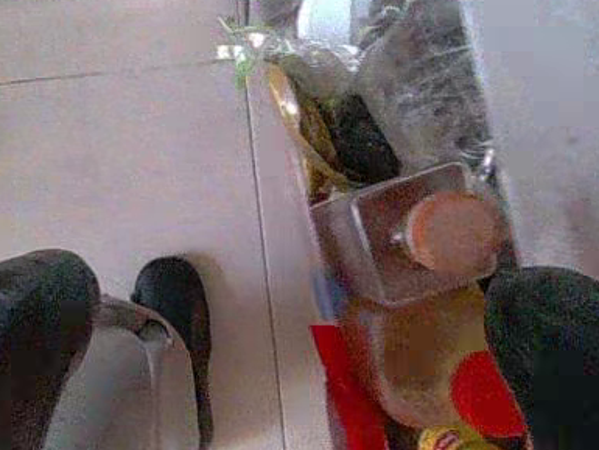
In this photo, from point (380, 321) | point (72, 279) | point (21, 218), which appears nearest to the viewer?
point (72, 279)

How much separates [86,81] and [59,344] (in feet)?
1.939

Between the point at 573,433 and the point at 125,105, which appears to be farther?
the point at 125,105

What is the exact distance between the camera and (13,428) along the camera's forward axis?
0.226ft

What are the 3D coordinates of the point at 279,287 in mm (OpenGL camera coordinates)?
(-23, -65, -655)

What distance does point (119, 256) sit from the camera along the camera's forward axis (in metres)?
0.635

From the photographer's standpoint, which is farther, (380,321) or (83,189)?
(83,189)

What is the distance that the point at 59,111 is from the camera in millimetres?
621

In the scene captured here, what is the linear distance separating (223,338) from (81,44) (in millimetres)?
335

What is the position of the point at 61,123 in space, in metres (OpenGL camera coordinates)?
(-0.243, 0.104, -0.621)

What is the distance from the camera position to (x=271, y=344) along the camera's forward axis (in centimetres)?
66.2

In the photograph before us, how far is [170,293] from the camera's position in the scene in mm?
591

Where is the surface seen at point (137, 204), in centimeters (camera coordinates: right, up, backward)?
(-16.8, 2.1, -63.6)

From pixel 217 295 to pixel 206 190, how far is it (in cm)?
10.9

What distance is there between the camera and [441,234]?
247 millimetres

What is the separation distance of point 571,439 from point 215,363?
1.949ft

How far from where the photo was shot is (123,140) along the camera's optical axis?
2.071 ft

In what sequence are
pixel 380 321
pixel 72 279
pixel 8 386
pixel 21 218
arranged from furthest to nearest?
1. pixel 21 218
2. pixel 380 321
3. pixel 72 279
4. pixel 8 386

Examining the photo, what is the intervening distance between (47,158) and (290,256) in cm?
26.8

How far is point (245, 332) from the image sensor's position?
0.658 meters

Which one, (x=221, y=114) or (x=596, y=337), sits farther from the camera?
(x=221, y=114)

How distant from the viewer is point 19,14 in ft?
2.000

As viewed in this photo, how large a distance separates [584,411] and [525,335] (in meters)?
0.015
